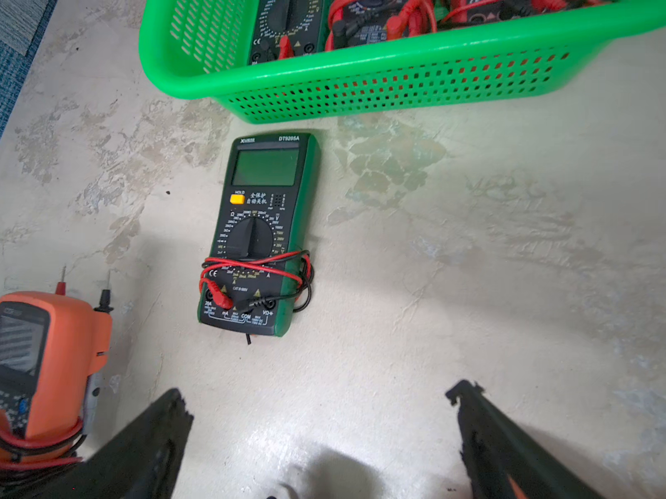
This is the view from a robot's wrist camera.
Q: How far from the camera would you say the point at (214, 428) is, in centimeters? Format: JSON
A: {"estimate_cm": 24.5}
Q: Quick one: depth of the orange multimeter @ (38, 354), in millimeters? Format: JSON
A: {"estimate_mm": 186}
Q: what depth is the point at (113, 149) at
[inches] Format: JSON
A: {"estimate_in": 13.8}
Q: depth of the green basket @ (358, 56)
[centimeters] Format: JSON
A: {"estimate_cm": 17.1}
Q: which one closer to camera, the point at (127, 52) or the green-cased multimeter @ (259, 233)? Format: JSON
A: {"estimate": "green-cased multimeter @ (259, 233)"}
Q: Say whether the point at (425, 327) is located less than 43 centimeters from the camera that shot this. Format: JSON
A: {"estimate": true}
